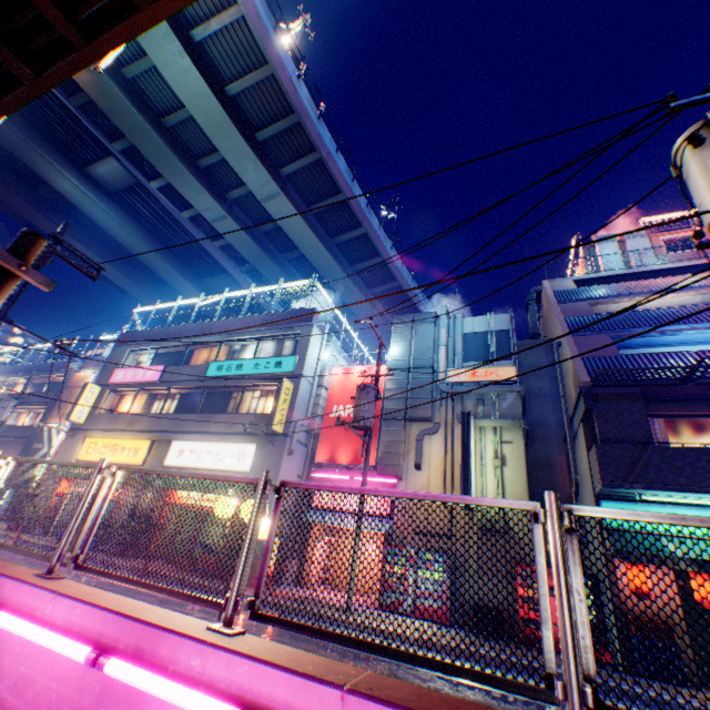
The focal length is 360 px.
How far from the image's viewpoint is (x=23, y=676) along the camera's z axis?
120 inches

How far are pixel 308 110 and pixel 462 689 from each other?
27870mm

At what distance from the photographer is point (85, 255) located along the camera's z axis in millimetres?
12406

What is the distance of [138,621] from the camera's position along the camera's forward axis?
2.91 metres

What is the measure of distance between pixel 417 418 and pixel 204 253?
3109 centimetres

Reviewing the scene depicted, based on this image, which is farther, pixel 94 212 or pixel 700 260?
pixel 94 212

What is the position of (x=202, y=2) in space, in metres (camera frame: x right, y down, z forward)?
(-7.71, -17.80, 17.94)

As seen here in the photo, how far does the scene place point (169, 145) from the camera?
23.7m

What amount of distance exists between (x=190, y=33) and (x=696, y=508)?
96.3ft

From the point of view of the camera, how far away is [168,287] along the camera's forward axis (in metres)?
42.2

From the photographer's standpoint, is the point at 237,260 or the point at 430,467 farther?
the point at 237,260

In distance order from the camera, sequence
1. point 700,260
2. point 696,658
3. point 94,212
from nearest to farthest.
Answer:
point 696,658 < point 700,260 < point 94,212

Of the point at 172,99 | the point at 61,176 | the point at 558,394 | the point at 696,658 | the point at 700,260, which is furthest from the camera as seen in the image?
the point at 61,176

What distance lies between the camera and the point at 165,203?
104 ft

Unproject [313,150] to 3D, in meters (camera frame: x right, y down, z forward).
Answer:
(-2.82, -13.89, 24.09)

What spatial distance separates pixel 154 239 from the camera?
3512cm

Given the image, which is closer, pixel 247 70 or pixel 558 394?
pixel 558 394

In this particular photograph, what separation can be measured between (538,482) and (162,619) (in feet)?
52.0

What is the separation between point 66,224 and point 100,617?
13.5m

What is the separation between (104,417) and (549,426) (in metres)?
24.6

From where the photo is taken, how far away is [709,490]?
904 centimetres

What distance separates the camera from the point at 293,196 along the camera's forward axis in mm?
26500

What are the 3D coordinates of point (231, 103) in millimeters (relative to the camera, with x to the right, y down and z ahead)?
(-7491, -15218, 21500)
